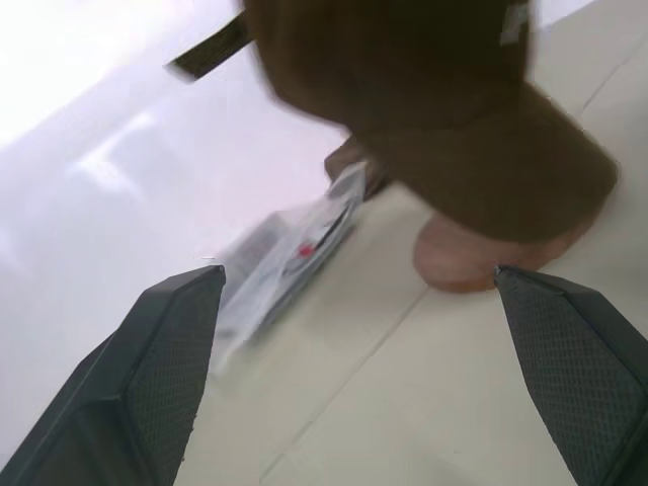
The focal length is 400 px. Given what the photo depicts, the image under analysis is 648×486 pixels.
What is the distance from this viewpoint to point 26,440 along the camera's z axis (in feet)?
0.173

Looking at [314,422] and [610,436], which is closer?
[610,436]

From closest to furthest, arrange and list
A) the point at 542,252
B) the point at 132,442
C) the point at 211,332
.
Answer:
the point at 132,442 < the point at 211,332 < the point at 542,252

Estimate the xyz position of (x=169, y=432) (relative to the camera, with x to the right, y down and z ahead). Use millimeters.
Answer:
(-27, 33, 69)

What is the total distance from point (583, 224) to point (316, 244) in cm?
25.5

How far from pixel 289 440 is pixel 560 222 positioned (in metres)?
0.227

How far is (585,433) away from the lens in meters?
0.069

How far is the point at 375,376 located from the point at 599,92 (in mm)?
336

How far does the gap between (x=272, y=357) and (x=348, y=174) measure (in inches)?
9.75

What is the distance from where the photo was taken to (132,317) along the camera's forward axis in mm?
69

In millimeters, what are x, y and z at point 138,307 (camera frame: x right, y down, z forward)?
(-33, 11, 71)

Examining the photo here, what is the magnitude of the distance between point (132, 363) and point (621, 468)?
0.078 meters

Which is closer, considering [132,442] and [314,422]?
[132,442]

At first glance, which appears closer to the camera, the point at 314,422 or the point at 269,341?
the point at 314,422

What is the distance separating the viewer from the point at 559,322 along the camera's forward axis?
77 mm

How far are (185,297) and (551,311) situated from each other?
0.073m

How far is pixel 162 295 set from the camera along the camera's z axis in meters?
0.074

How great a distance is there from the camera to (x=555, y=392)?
7.8cm

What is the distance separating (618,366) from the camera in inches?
2.44

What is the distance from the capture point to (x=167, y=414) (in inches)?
2.72

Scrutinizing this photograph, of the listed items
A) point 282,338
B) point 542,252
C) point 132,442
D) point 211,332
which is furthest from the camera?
point 282,338

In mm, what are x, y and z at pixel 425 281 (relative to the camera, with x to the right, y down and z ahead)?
(79, 29, 313)

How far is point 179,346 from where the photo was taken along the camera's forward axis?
0.243 feet
